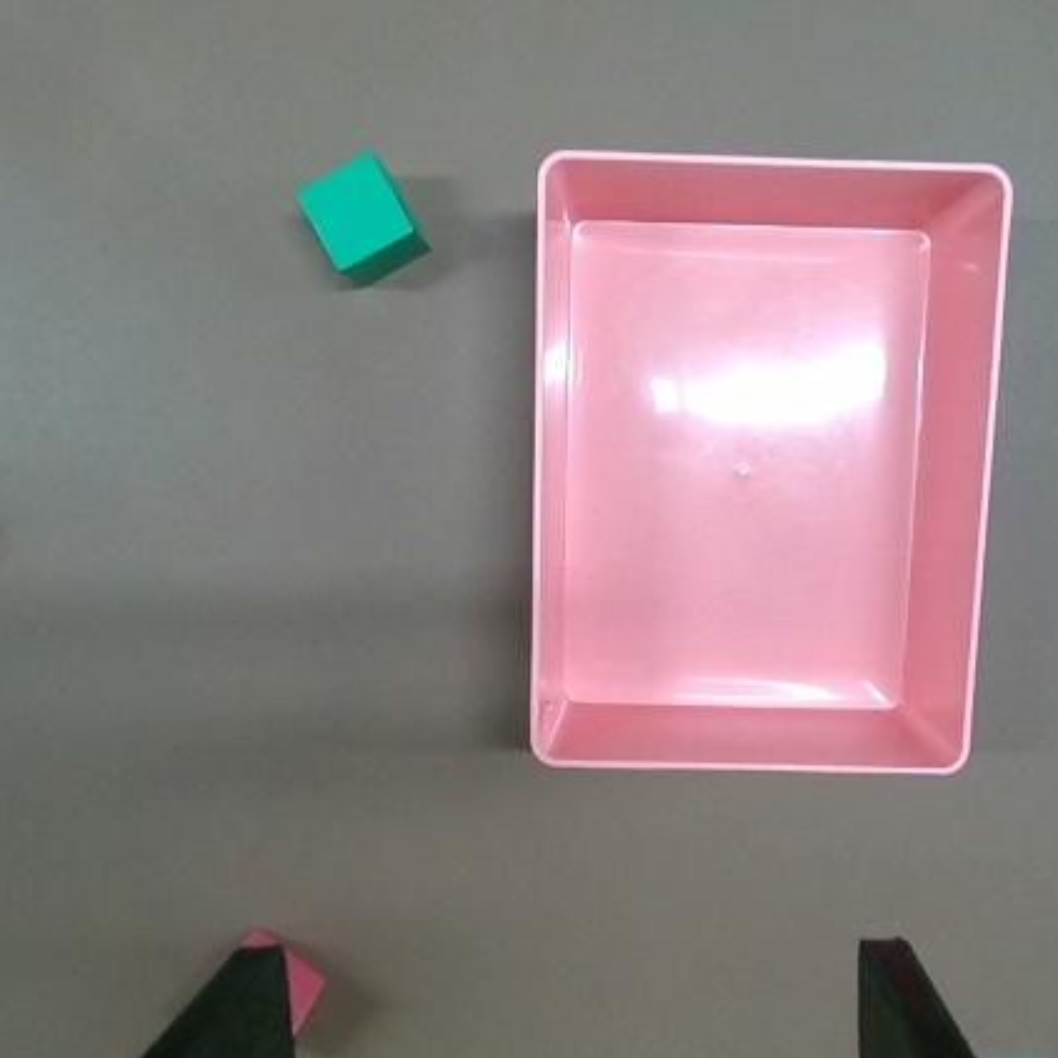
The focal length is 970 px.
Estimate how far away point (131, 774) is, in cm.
63.4
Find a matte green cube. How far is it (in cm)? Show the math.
Position in the image: (363, 223)
Edge pixels: (324, 243), (401, 200)
Size in the image = sqrt((401 - 324)^2 + (243 - 200)^2) = 88 px
Real size ≈ 4.9 cm
Depth = focal length * real size / size in the image = 970 * 4.9 / 88 = 54.0 cm
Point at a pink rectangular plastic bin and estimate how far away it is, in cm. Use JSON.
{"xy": [769, 331], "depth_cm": 59.4}
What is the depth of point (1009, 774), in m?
0.637
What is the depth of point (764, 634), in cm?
62.4
